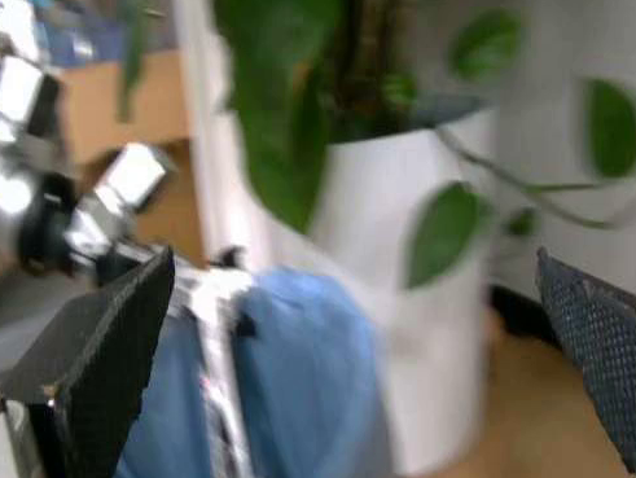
Estimate the distance from the camera to the bin at [311, 372]. Reply in plain English. -> Close to 339 millimetres.
distance camera pixel [566, 153]
Reply in plain English. -> The depth is 795 millimetres.
In this image, which is closer: pixel [312, 92] or pixel [264, 149]? Reply in plain English. -> Closer: pixel [312, 92]
is pixel [229, 188] behind pixel [1, 332] depth-wise
Yes or no? -> no
What's the depth to pixel [362, 207]? Reply in plain English. -> 552 millimetres.
please estimate depth for pixel [207, 165]
Reply in plain English. -> Roughly 978 millimetres from the viewpoint.
